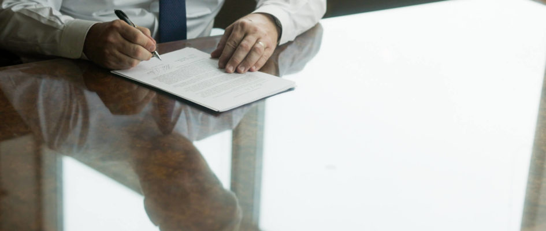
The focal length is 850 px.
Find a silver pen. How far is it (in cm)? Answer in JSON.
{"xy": [129, 22], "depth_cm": 160.0}
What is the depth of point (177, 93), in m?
1.44
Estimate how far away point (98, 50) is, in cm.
154.8
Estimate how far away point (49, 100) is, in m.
1.40
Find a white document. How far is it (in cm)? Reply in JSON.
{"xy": [205, 81], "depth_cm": 150.7}
